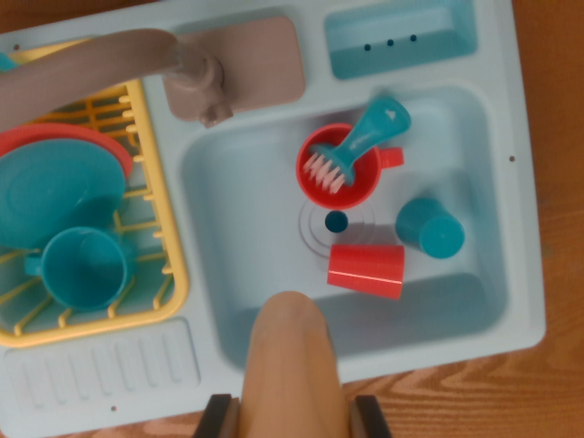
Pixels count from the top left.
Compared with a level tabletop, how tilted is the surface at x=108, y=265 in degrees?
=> 10
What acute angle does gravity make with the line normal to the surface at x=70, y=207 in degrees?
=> 34
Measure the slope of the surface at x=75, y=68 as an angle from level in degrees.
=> 37
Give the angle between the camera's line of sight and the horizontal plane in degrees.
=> 77
